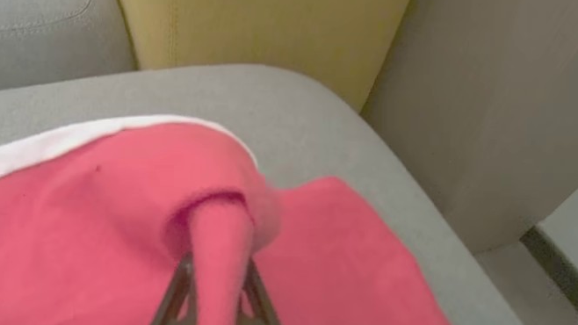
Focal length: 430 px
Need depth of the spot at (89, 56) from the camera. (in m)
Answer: around 0.483 m
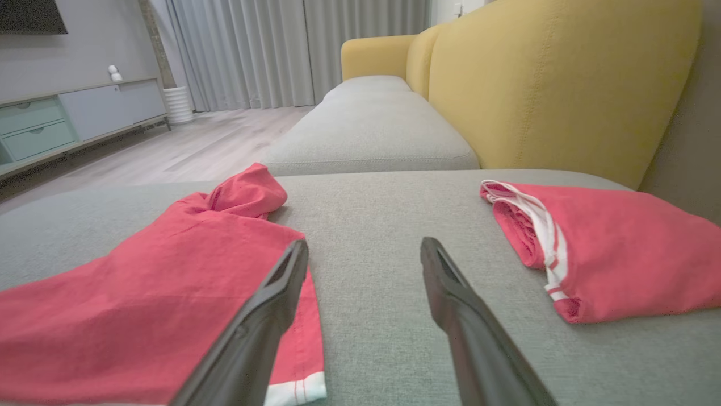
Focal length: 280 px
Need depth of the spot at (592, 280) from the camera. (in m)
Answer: around 0.196 m
